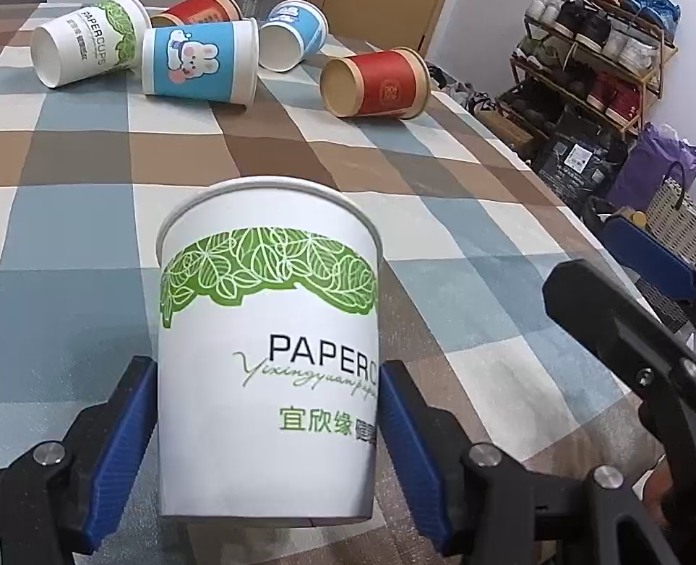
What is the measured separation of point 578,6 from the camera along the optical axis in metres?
1.409

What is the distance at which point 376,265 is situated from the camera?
133mm

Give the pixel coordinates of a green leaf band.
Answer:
(267, 259)

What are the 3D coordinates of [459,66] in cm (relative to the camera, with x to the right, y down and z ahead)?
(73.3, -129.7, 245.8)

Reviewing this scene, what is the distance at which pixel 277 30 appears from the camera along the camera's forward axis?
389mm

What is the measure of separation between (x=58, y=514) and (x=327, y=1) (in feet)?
8.518

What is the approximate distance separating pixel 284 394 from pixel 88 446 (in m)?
0.043

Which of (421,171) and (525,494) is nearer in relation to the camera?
(525,494)

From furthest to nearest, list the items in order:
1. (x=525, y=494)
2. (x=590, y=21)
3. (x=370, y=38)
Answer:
1. (x=370, y=38)
2. (x=590, y=21)
3. (x=525, y=494)

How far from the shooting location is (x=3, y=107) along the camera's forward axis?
225 mm

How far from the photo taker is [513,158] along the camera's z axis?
18.91 inches

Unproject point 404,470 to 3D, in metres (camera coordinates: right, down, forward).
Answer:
(0.014, 0.043, 0.095)

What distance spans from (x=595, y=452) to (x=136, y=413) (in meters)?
0.221

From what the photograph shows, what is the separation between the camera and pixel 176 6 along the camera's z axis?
1.089 ft

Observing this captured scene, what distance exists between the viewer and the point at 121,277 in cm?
17.2

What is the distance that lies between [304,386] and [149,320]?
0.098 m

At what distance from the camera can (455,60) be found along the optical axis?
2475 mm

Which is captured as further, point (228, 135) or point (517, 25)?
point (517, 25)
